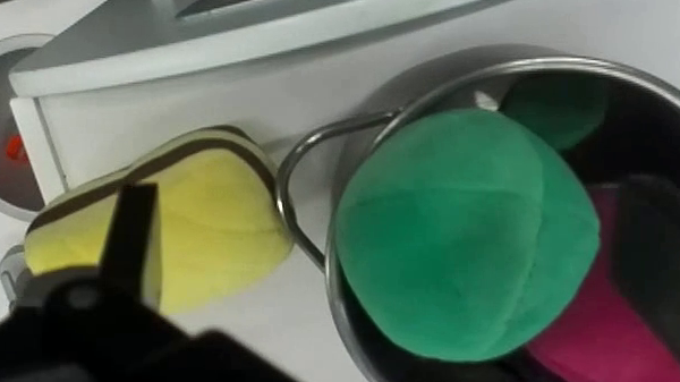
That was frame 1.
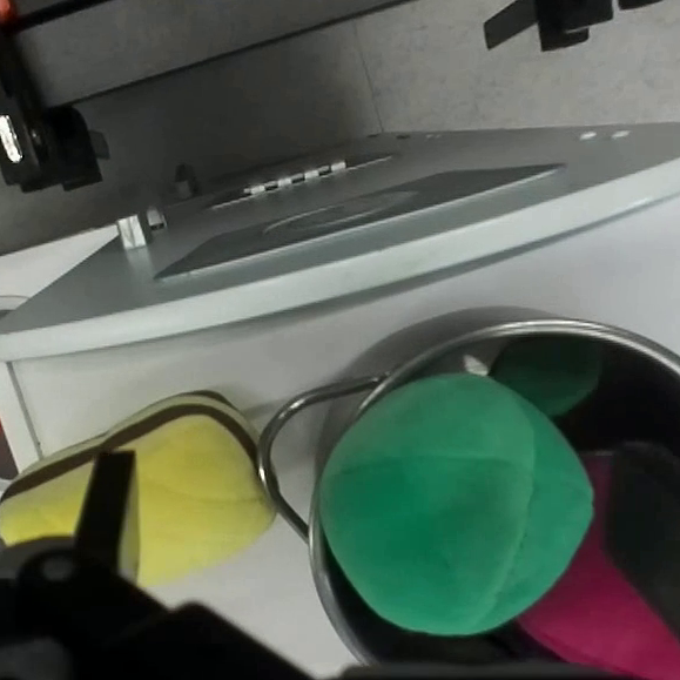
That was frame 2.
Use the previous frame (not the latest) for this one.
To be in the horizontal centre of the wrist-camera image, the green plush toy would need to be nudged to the left.
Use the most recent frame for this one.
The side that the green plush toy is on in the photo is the right.
